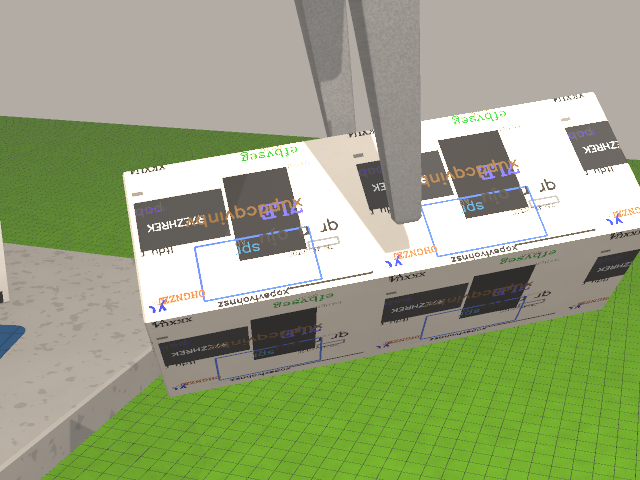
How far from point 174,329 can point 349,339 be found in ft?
0.271

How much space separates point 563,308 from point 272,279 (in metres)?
0.149

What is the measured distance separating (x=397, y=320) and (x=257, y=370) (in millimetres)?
65

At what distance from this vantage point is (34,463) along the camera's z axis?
1.820 ft

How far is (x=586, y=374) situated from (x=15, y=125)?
4.251 meters

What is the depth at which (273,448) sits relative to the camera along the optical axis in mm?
2023

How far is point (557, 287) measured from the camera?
15.65 inches

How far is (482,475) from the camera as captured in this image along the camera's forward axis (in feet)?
6.294

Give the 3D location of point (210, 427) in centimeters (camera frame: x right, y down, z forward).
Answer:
(-25.2, 43.2, 211.1)

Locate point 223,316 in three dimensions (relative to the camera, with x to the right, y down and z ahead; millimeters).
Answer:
(-37, 29, 348)

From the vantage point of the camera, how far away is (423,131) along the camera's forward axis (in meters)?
0.386

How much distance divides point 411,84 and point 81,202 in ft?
12.377

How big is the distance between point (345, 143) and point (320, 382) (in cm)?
198.4

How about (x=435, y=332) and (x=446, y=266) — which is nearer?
(x=446, y=266)

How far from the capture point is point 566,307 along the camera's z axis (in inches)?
16.52

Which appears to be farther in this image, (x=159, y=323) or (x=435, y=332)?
(x=435, y=332)

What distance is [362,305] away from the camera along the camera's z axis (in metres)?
0.368

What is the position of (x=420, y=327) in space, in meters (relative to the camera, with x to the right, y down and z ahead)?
(0.044, 0.038, 0.401)

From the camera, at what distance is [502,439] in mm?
2057

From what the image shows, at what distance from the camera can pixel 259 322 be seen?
0.360m

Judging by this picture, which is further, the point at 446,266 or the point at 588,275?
the point at 588,275
